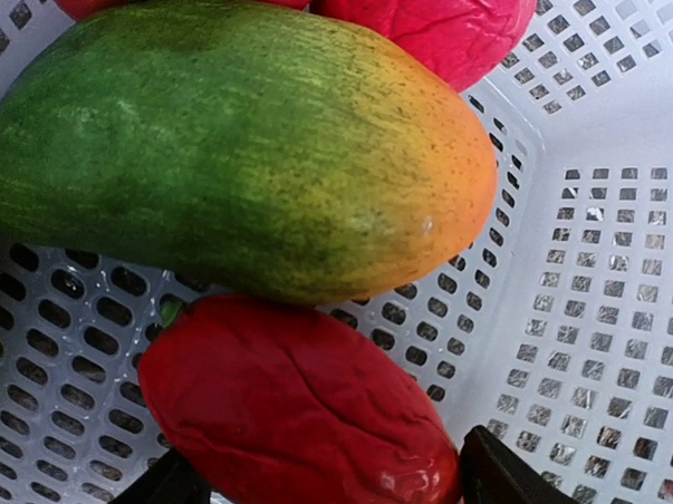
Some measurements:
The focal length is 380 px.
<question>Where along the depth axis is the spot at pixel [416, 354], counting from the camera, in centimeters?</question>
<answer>It's 13.1 cm away.</answer>
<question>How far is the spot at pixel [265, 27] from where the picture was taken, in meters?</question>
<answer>About 0.061 m.</answer>
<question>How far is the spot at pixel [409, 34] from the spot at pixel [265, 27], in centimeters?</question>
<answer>They're about 3.9 cm apart.</answer>
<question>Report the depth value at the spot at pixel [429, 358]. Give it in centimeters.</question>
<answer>13.2 cm, roughly.</answer>
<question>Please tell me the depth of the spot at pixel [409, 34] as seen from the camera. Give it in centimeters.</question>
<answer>Approximately 8.2 cm.</answer>
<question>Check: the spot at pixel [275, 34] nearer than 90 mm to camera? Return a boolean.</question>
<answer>true</answer>
